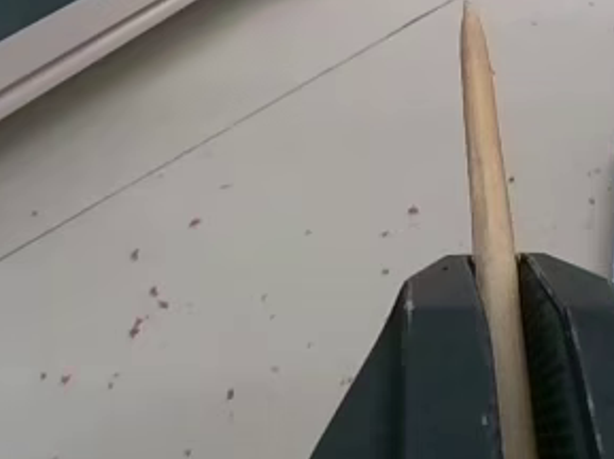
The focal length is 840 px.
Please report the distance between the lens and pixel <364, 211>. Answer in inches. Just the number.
12.1
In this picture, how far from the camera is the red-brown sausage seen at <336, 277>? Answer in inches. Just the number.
not visible
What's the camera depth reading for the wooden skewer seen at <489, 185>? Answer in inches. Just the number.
4.3
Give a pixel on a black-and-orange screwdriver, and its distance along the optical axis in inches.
not found
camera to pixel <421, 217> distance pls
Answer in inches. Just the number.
11.7
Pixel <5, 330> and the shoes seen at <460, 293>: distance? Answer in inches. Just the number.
no shoes in this image
